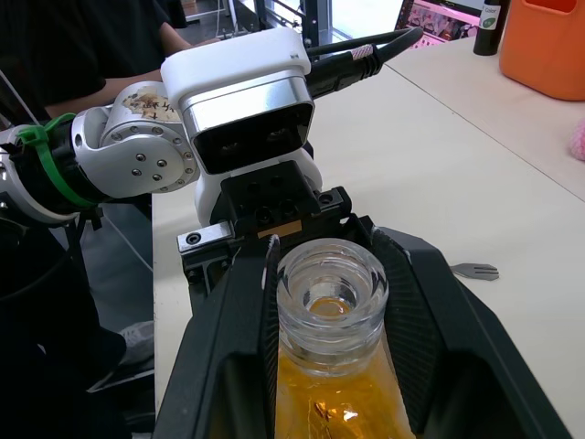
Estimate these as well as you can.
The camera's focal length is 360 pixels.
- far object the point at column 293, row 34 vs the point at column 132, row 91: The point at column 132, row 91.
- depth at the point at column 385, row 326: 9 centimeters.
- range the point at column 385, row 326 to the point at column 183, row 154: 16 centimeters.
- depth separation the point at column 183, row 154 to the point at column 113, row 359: 74 centimeters.
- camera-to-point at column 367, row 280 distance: 9 centimeters.
